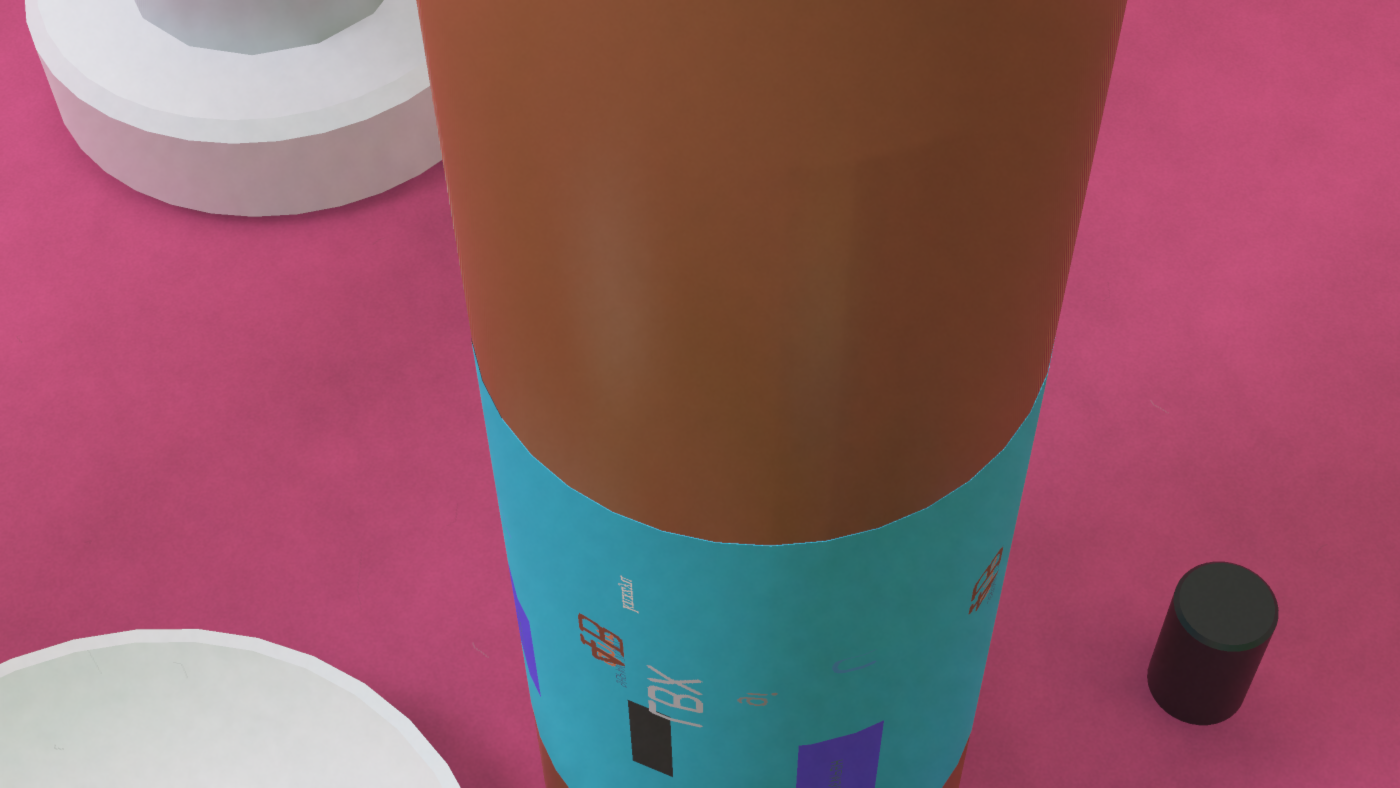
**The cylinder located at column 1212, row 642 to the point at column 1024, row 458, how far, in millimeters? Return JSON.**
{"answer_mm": 121}

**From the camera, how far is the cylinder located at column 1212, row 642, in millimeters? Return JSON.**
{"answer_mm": 409}

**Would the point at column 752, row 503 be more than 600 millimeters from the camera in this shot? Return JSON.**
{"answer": false}

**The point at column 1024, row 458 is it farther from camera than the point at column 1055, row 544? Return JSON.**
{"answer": false}

